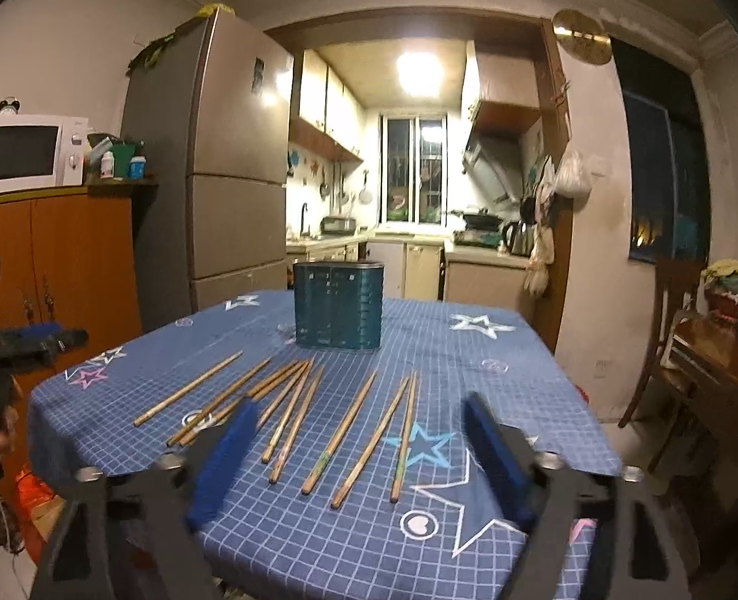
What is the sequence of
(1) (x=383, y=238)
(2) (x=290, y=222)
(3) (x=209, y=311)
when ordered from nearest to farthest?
1. (3) (x=209, y=311)
2. (2) (x=290, y=222)
3. (1) (x=383, y=238)

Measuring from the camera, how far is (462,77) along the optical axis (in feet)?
7.27

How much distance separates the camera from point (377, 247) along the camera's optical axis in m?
3.19

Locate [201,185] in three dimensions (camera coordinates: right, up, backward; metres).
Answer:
(-0.539, 0.377, -0.877)

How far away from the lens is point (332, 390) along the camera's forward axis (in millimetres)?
383

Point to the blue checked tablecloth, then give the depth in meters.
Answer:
[488, 361], 0.471 meters

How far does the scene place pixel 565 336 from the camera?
1.30 m

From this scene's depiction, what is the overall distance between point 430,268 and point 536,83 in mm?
2032

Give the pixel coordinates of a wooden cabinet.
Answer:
(52, 269)

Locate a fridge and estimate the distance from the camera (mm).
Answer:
[226,176], 975 mm

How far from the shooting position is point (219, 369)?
41.8cm

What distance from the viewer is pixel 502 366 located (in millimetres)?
455

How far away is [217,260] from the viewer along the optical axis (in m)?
1.00

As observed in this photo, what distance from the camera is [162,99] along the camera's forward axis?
83.3 centimetres

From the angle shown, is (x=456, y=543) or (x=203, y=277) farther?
(x=203, y=277)

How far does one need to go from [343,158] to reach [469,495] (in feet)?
11.57

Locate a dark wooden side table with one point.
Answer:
[719, 366]

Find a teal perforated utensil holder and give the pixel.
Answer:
(338, 305)

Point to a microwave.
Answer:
(26, 153)

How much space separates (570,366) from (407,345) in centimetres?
126.0

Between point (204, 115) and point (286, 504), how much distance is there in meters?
1.09

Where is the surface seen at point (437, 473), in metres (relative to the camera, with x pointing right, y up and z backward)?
(0.061, -0.149, -0.240)

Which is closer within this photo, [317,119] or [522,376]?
[522,376]
